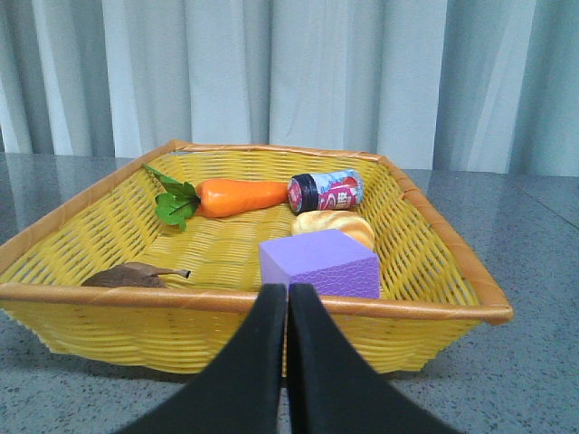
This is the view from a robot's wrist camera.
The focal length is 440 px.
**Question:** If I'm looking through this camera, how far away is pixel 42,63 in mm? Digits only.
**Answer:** 696

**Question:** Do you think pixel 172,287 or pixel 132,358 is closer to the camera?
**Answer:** pixel 132,358

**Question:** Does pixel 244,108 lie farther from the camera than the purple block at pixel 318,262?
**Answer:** Yes

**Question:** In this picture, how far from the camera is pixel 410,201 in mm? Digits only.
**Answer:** 411

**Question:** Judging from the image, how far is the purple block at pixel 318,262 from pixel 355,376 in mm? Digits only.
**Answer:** 192

